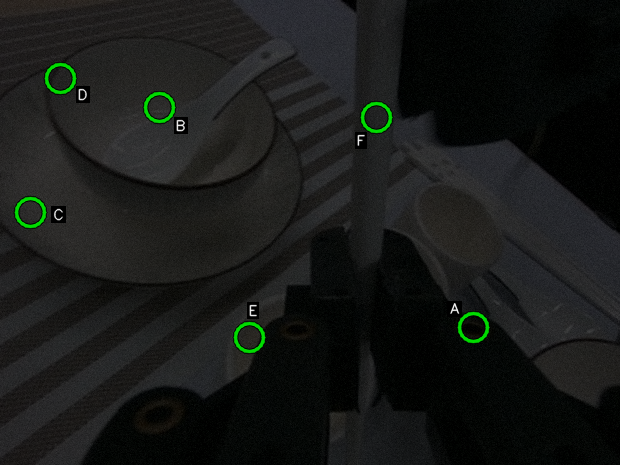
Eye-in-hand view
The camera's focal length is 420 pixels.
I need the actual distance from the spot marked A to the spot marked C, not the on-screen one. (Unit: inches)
9.6

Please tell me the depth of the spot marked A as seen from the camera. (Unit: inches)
2.8

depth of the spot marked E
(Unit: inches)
7.1

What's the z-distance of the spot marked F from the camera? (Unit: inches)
2.6

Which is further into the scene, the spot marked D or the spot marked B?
spot marked B

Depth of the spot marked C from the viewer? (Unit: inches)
9.2

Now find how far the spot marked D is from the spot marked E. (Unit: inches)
6.5

